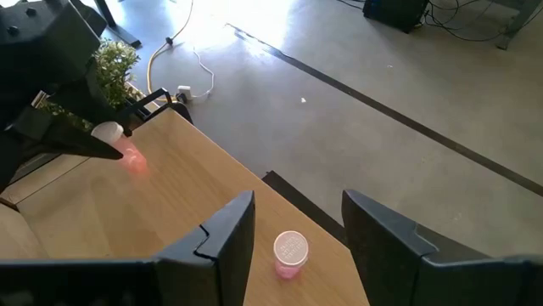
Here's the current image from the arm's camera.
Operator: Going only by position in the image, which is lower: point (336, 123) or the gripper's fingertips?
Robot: the gripper's fingertips
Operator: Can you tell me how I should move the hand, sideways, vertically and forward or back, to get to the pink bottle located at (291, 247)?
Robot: 0.0 in left / 3.3 in down / 2.9 in forward
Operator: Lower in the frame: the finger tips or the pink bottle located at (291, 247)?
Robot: the pink bottle located at (291, 247)
